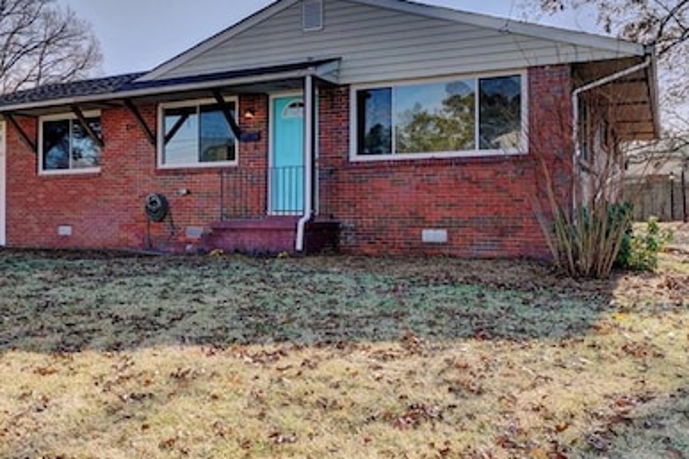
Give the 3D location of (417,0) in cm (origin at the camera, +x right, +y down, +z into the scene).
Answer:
(108, -348, 958)

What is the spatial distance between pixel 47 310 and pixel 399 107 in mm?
6279

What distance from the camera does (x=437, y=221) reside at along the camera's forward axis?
951 centimetres

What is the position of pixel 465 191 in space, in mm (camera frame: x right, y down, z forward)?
(1715, -568, 9390)

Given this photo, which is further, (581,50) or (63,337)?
(581,50)

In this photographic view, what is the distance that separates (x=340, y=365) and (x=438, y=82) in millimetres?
6543

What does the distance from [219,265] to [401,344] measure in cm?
424

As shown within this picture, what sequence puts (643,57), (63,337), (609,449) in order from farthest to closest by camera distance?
(643,57) > (63,337) > (609,449)

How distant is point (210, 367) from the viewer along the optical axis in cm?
384

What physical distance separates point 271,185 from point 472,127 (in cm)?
325

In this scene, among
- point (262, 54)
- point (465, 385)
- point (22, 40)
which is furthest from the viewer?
point (22, 40)

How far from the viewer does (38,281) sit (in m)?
6.71

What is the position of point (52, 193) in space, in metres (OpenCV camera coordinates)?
(-5.81, -0.72, 11.69)

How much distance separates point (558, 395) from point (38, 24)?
35.3 m

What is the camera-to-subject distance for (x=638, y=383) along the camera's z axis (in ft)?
12.9

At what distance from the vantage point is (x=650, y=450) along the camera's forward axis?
9.80 feet

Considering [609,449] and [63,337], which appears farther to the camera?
[63,337]

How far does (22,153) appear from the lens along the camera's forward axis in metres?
12.0

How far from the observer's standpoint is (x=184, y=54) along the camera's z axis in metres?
11.1

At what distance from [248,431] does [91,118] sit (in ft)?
32.8

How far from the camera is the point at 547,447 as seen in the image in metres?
2.95

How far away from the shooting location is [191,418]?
3.04 m

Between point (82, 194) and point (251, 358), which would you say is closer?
point (251, 358)
